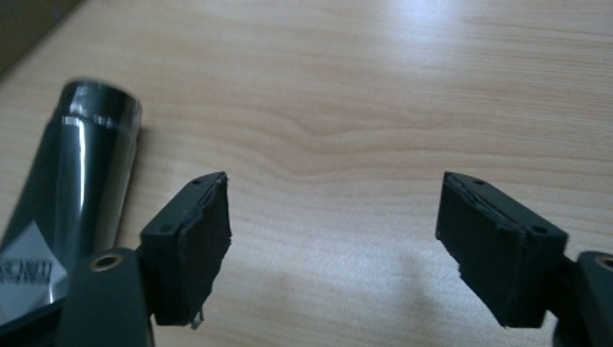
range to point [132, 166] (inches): 6.7
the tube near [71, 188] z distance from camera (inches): 5.3
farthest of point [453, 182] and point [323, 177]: point [323, 177]
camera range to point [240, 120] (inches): 7.1
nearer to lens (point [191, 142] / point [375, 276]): point [375, 276]
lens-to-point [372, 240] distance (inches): 5.4
